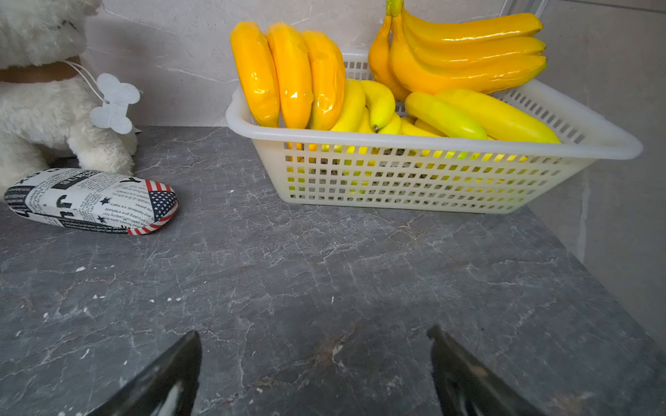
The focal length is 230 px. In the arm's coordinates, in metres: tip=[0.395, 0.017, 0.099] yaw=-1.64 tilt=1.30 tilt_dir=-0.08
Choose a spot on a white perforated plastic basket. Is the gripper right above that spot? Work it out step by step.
White perforated plastic basket: at (327, 168)
Spot straight below the gripper: (315, 395)
Gap right in the picture ≈ 0.005 m
Gap up in the picture ≈ 0.145 m
Picture right, in the arm's axes = (cos(yaw), sin(yaw)) = (cos(-1.64), sin(-1.64)) = (-0.069, -0.998)
Picture up, in the arm's axes = (-sin(yaw), cos(yaw)) = (0.998, -0.069)
Move = gap right * picture right + gap up * picture up = 0.005 * (-0.069, -0.998) + 0.145 * (0.998, -0.069) = (0.144, -0.015) m
Target = tip + move = (0.395, 0.017) + (0.144, -0.015) = (0.539, 0.002) m
Distance to move = sqrt(0.144^2 + (-0.015)^2) = 0.145 m
Lined up (within 0.02 m)? 0.145 >= 0.02, so no
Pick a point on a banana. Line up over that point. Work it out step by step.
Banana: at (255, 67)
Spot straight below the gripper: (315, 395)
Gap right in the picture ≈ -0.060 m
Gap up in the picture ≈ 0.184 m
Picture right, in the arm's axes = (cos(yaw), sin(yaw)) = (cos(-1.64), sin(-1.64)) = (-0.069, -0.998)
Picture up, in the arm's axes = (-sin(yaw), cos(yaw)) = (0.998, -0.069)
Move = gap right * picture right + gap up * picture up = -0.060 * (-0.069, -0.998) + 0.184 * (0.998, -0.069) = (0.188, 0.047) m
Target = tip + move = (0.395, 0.017) + (0.188, 0.047) = (0.583, 0.064) m
Distance to move = sqrt(0.188^2 + 0.047^2) = 0.194 m
Already lined up (within 0.02 m)? 0.194 >= 0.02, so no
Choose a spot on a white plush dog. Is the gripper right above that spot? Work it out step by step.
White plush dog: at (47, 127)
Spot straight below the gripper: (315, 395)
Gap right in the picture ≈ -0.274 m
Gap up in the picture ≈ 0.182 m
Picture right, in the arm's axes = (cos(yaw), sin(yaw)) = (cos(-1.64), sin(-1.64)) = (-0.069, -0.998)
Picture up, in the arm's axes = (-sin(yaw), cos(yaw)) = (0.998, -0.069)
Move = gap right * picture right + gap up * picture up = -0.274 * (-0.069, -0.998) + 0.182 * (0.998, -0.069) = (0.201, 0.261) m
Target = tip + move = (0.395, 0.017) + (0.201, 0.261) = (0.596, 0.278) m
Distance to move = sqrt(0.201^2 + 0.261^2) = 0.329 m
Lined up (within 0.02 m)? 0.329 >= 0.02, so no
